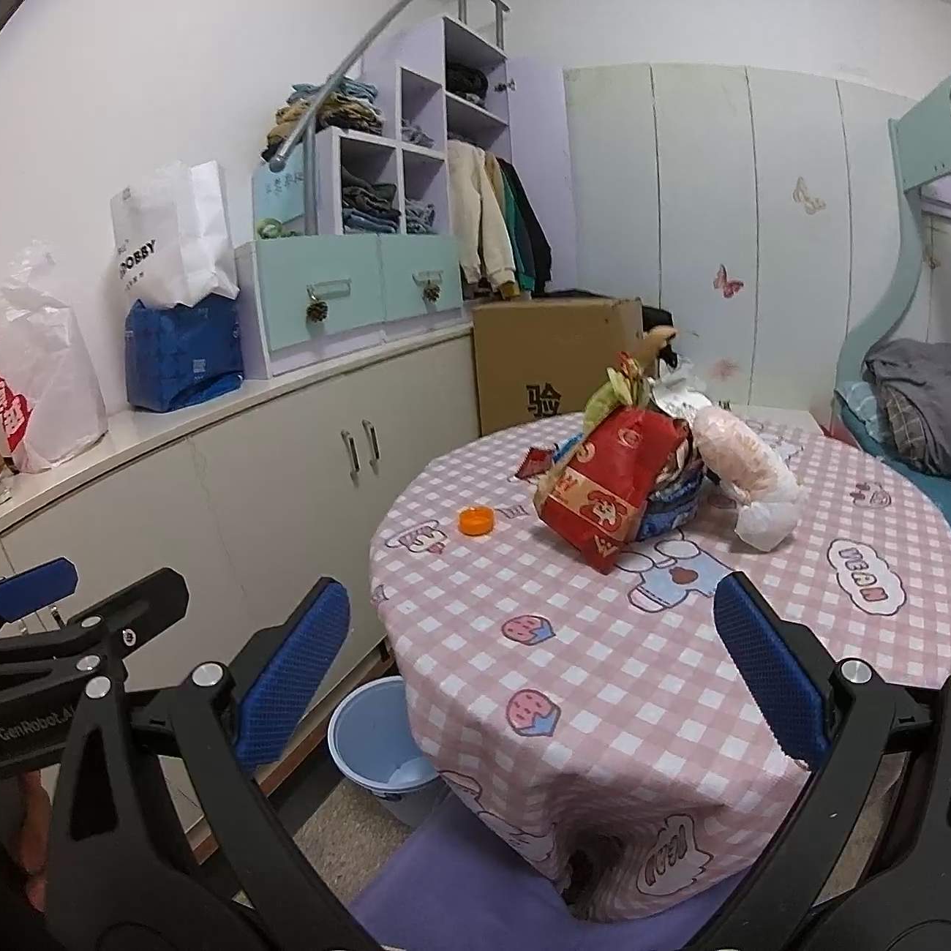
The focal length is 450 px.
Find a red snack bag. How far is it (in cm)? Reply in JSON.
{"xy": [591, 500], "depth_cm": 32.0}
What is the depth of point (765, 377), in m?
1.653
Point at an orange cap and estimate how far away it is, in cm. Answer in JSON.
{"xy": [477, 519], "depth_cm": 38.2}
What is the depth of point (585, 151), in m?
1.561
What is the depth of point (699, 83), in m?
1.268
